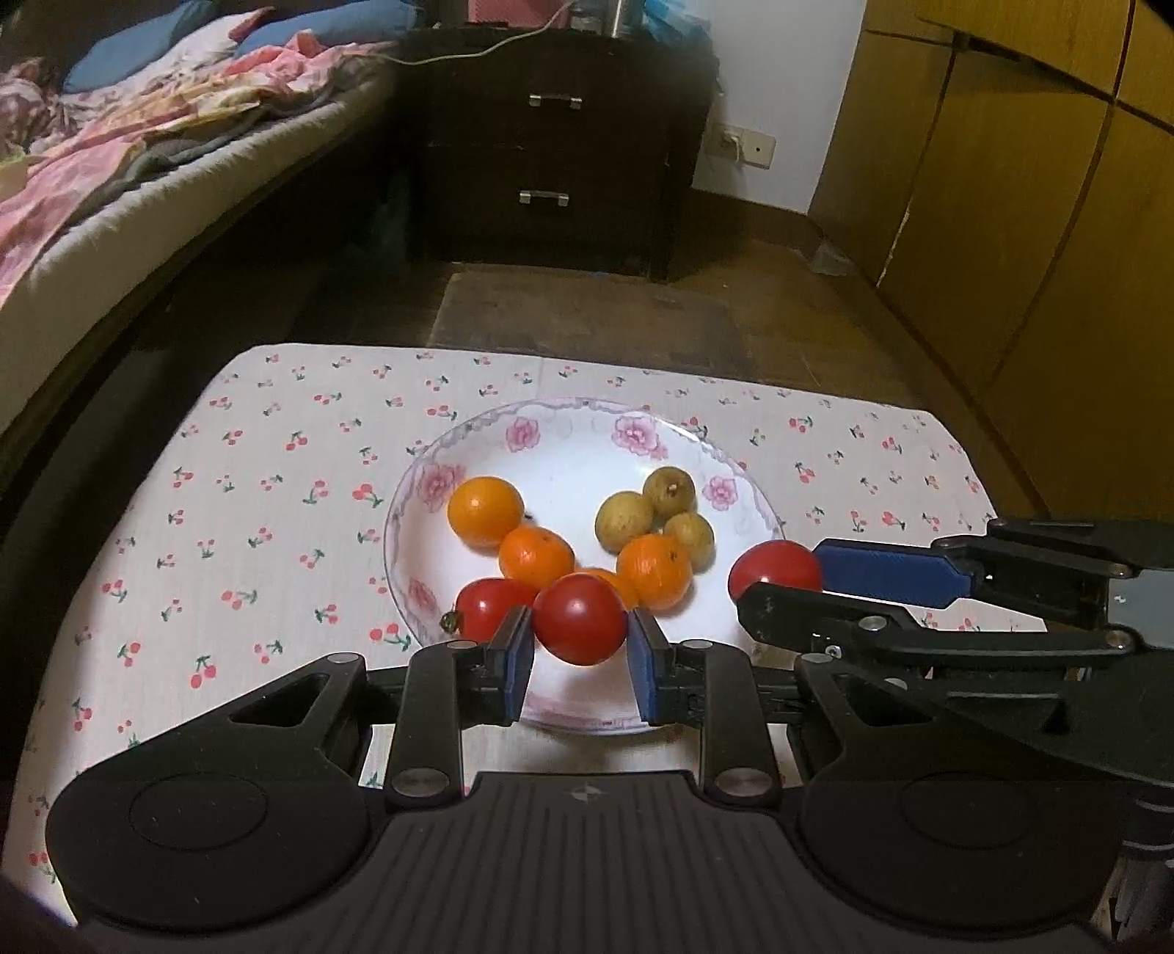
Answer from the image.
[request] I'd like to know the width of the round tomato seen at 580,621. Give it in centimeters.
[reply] About 2.7cm
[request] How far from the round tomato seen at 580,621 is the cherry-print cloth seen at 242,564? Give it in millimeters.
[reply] About 194mm
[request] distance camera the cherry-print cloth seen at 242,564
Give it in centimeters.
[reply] About 23.7cm
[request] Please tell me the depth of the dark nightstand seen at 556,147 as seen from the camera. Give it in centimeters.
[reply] About 85.7cm
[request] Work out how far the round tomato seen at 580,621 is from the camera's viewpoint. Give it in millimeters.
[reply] About 148mm
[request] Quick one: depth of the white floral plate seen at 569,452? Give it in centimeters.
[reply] About 30.3cm
